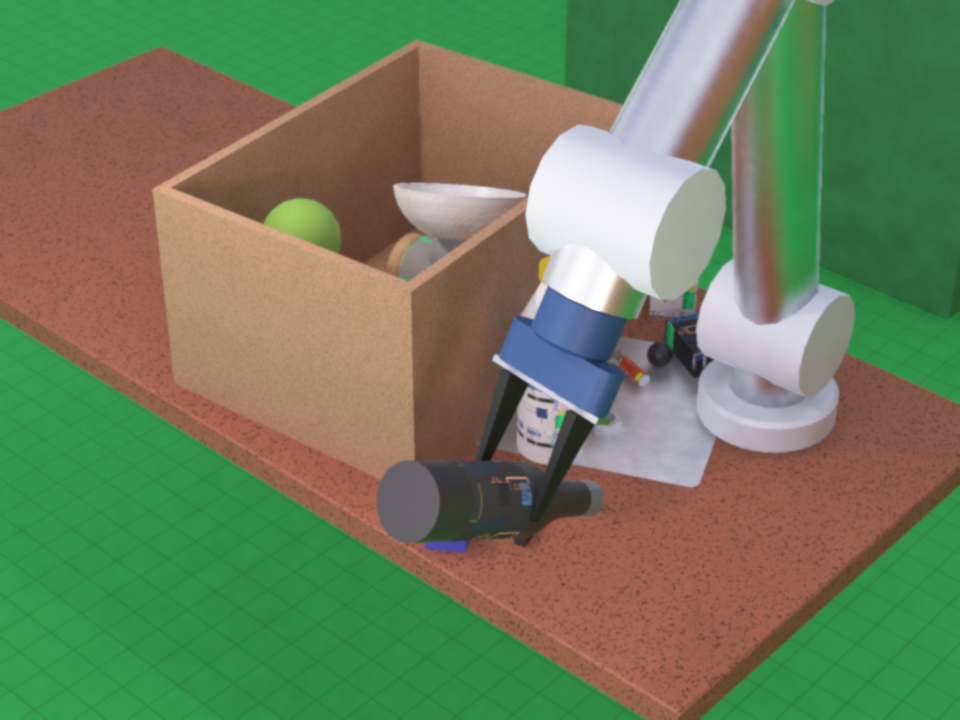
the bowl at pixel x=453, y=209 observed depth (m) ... 1.73
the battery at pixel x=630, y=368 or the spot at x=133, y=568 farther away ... spot at x=133, y=568
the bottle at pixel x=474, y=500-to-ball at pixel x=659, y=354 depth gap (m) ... 0.48
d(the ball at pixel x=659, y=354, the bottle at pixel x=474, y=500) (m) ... 0.53
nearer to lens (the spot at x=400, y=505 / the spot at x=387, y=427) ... spot at x=400, y=505
